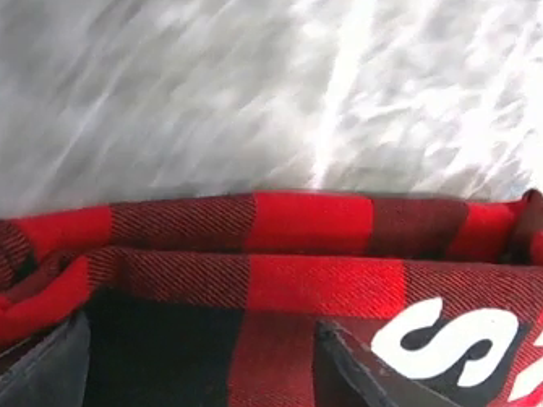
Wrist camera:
<question>How far does the camera sit from the spot at (389, 310), in centimetres?</question>
<answer>Looks like 16.7 centimeters.</answer>
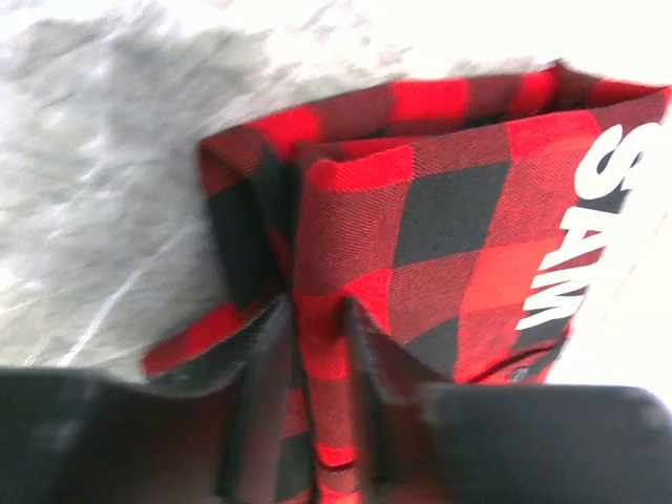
<question>How far does the camera sit from the spot at (313, 256), in centimetres?</question>
<answer>Looks like 13.2 centimeters.</answer>
